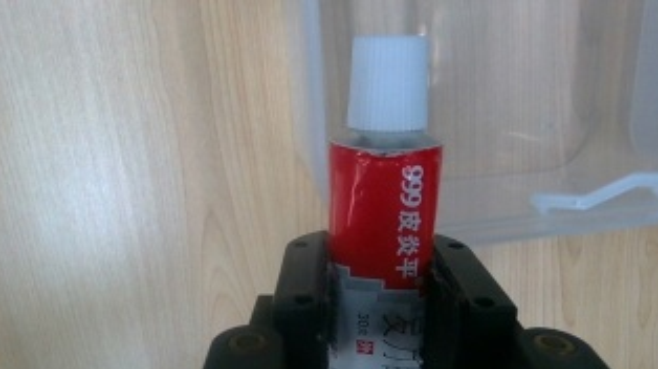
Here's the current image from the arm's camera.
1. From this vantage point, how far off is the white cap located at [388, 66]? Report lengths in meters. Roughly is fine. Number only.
0.08
